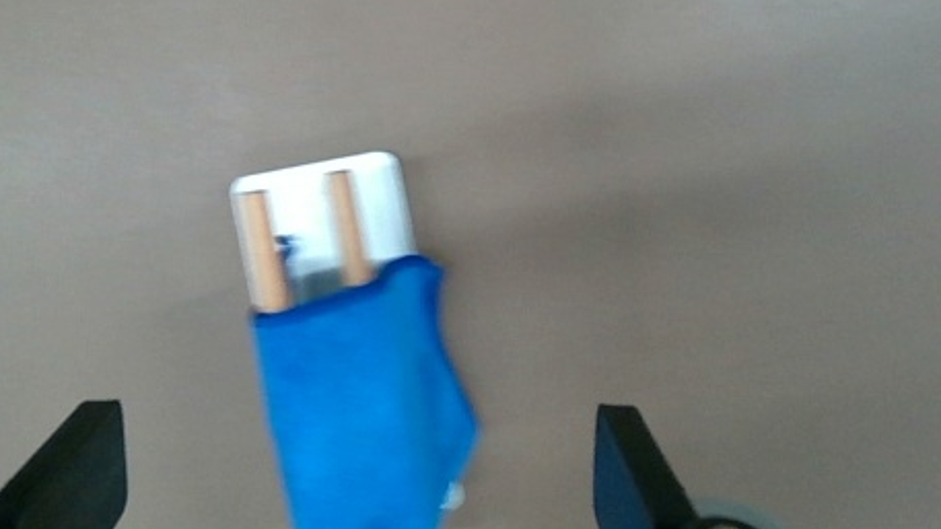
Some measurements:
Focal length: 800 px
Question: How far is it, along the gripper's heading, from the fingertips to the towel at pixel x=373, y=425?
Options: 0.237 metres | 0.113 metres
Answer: 0.237 metres

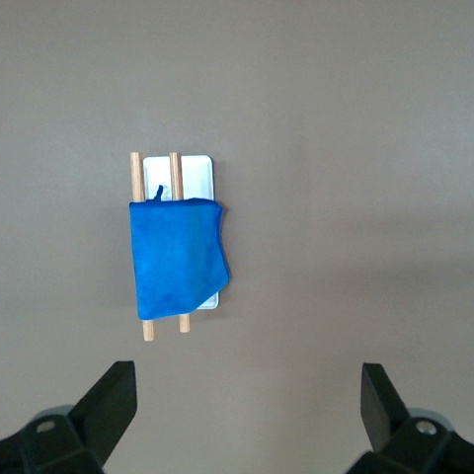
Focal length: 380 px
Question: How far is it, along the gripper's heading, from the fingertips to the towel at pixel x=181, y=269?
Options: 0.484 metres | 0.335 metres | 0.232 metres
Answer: 0.335 metres

